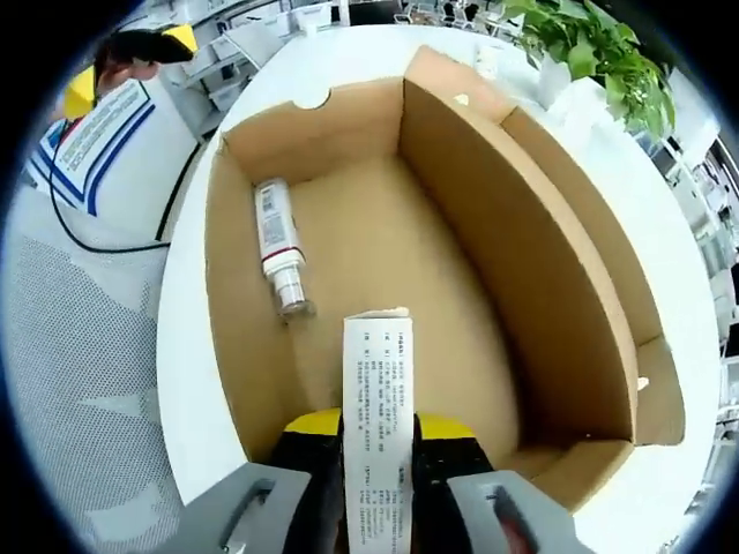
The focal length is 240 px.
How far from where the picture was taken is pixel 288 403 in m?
0.115

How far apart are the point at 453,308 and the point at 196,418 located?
0.226 m

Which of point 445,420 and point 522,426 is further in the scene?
point 522,426

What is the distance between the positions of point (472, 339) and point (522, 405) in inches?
2.53

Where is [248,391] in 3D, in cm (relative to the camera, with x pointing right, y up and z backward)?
(-5.3, -3.8, -8.5)

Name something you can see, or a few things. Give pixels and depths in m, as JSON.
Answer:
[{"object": "shoe box", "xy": [554, 289], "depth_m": 0.106}, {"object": "white carton", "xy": [379, 404], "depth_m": 0.086}, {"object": "bottle", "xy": [277, 245], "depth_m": 0.153}]

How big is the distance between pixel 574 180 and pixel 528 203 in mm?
153

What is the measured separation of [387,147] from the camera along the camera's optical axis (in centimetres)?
20.2

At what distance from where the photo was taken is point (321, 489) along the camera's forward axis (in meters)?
0.057

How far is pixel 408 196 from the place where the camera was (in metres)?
0.197

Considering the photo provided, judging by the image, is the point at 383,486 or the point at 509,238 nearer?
the point at 383,486

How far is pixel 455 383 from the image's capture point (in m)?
0.150

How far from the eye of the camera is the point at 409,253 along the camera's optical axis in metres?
0.180

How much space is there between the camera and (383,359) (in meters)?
0.092

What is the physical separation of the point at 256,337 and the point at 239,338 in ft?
0.057

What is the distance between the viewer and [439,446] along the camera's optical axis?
74mm

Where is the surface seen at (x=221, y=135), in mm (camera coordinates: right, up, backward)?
(-117, 121, -122)

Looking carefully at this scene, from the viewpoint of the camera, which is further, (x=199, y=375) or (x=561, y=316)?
(x=199, y=375)
